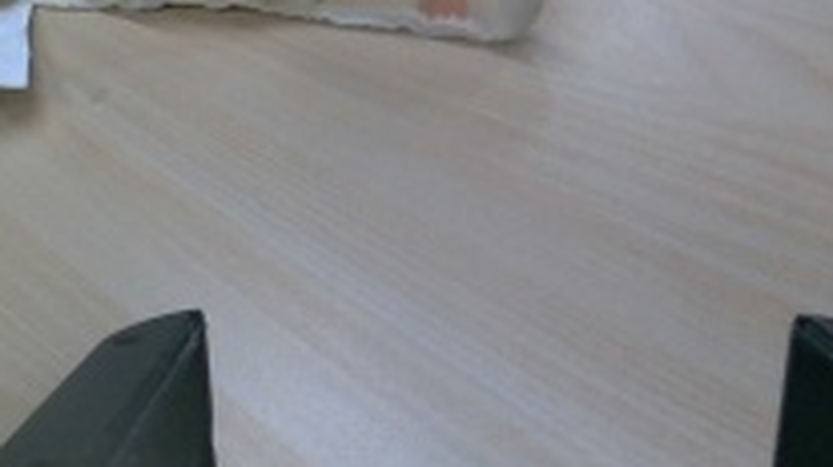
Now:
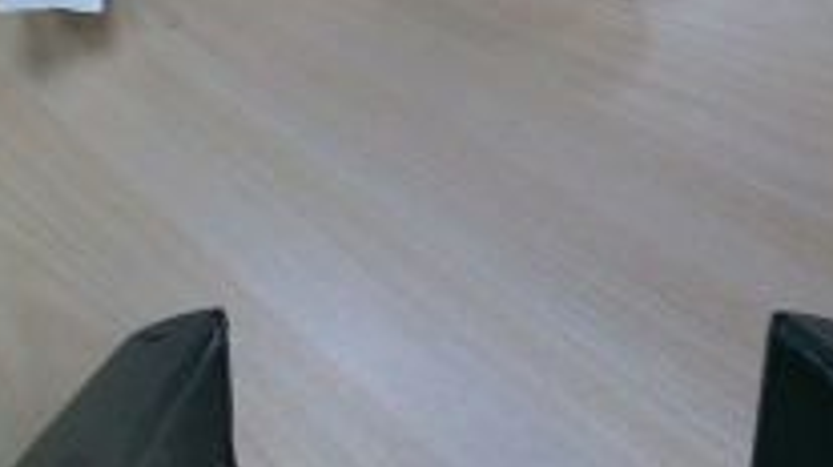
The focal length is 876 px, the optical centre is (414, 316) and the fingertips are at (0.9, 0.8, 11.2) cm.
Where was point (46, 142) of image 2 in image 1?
out of view
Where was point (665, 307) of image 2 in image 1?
[572, 354]
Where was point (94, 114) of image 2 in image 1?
[21, 186]
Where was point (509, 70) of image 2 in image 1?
[421, 134]
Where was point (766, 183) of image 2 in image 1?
[660, 233]
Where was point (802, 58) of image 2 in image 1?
[689, 117]
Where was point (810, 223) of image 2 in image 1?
[701, 270]
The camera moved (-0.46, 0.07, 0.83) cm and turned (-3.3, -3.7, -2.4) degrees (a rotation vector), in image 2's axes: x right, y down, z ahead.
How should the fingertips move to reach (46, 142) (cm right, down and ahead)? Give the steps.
Match in image 1: out of view, so can't triangulate
Depth by eye ≈ 22.5 cm
Right of the camera = (x - centre x) · depth / focal length = (46 - 414) · 22.5 / 876 = -9.5 cm
Down from the camera = (y - centre y) · depth / focal length = (142 - 316) · 22.5 / 876 = -4.5 cm
From the fingertips = (right, down, depth) - fingertips = (-9.5, -4.5, 22.5) - (0.9, 0.8, 11.2) = (-10.4, -5.3, 11.3) cm
Would the fingertips close on that exact spot? no
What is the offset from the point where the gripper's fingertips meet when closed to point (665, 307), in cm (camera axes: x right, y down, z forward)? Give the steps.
Match in image 1: (572, 354)
Lens distortion: small
Without the rotation = (572, 354) rotated by (3.3, 3.7, 2.4) degrees = (630, 312)
Disparity in x = 630 - 665 = -35 px
Pixels from centre = 630 - 414 = 216 px
Depth = (focal length · move right - pixels from centre · move ahead) / disparity = (876 · (-0.46) - 216 · 0.83) / (-35) = (-402.96 - 179.28) / (-35) = -582.24 / (-35) = 16.6 cm
Right of the camera = (x - centre x) · depth / focal length = (665 - 414) · 16.6 / 876 = 4.8 cm
Down from the camera = (y - centre y) · depth / focal length = (307 - 316) · 16.6 / 876 = -0.2 cm
From the fingertips = (right, down, depth) - fingertips = (4.8, -0.2, 16.6) - (0.9, 0.8, 11.2) = (3.9, -1.0, 5.4) cm
Would the fingertips close on that exact spot? no
